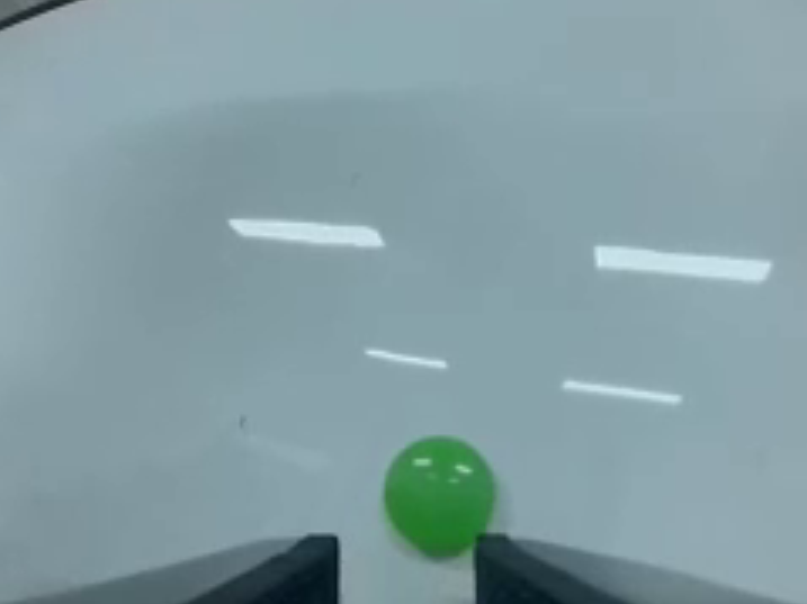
- What's the distance from my viewpoint to the green magnet seen at (437, 497)? Write numbers in words.
- Five inches
- Let's figure out how wide the green magnet seen at (437, 497) is. Write numbers in words.
- One inch
